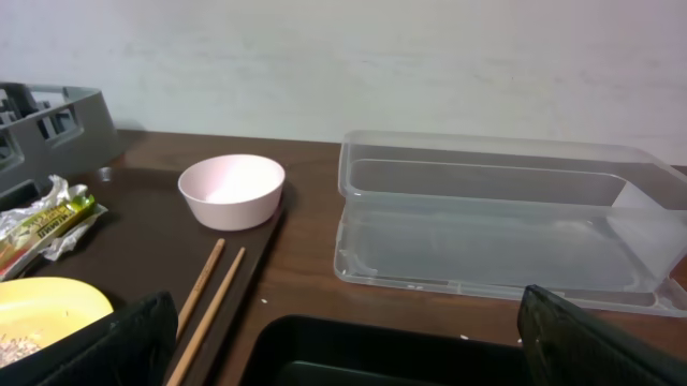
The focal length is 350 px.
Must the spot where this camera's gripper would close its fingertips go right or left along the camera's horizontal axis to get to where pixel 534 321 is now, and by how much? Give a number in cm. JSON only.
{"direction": "right", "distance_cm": 5.0}

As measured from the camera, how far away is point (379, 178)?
45.2 cm

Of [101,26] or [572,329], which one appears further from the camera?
[101,26]

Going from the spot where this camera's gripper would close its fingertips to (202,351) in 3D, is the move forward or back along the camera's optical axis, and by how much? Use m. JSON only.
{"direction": "forward", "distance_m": 0.166}

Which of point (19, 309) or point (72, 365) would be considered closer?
point (72, 365)

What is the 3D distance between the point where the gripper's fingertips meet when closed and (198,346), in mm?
215

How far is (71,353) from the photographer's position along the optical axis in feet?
0.203

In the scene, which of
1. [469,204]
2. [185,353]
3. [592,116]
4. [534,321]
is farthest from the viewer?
[592,116]

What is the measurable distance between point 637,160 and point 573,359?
16.04 inches

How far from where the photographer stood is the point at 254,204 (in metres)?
0.366

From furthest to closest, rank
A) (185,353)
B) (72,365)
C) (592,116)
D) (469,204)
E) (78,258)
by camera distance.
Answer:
(592,116) → (78,258) → (469,204) → (185,353) → (72,365)

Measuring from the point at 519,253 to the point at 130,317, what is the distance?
1.174 feet

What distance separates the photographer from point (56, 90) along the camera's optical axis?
0.535m

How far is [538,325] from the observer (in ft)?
0.282

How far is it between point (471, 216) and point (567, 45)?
0.375 metres

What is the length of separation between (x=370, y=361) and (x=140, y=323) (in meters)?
0.205

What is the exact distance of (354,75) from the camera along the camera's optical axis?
0.562 metres

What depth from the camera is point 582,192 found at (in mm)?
421

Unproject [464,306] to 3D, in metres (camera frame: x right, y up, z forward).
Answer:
(0.111, -0.102, 0.310)

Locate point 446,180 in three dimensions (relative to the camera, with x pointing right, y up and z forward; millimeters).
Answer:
(134, 14, 443)

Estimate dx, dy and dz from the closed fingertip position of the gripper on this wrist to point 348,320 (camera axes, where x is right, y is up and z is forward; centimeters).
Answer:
(0.7, -7.4, 20.0)

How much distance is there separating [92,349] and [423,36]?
55.6 centimetres

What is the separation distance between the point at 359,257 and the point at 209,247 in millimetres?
157

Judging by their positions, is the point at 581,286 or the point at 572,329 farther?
the point at 581,286

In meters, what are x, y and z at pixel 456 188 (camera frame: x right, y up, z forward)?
(0.148, 0.004, 0.444)

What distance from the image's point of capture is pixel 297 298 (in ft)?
1.025

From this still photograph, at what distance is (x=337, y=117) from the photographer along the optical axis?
600mm
